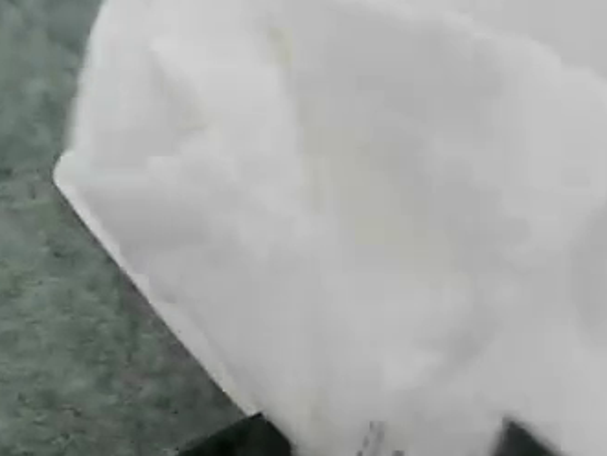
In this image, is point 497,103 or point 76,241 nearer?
point 497,103

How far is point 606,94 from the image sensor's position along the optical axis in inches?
5.22

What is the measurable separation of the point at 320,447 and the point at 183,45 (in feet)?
0.22

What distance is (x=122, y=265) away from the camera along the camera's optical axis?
148 mm

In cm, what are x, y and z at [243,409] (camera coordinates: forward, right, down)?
(15.9, -1.2, 3.5)

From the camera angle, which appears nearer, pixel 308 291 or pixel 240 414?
pixel 308 291

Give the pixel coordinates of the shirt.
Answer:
[473,192]

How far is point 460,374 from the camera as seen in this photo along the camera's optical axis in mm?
136

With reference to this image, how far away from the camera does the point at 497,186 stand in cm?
13.1

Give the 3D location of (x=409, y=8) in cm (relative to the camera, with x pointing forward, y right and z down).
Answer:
(12.7, 1.6, -3.3)

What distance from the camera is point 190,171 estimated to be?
0.13 m

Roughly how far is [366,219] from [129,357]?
2.21 inches

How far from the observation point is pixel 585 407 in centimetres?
14.0

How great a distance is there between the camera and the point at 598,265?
136 millimetres

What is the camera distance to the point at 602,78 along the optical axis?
133 millimetres

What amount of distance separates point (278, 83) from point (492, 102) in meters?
0.03

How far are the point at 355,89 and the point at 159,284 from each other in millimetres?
46
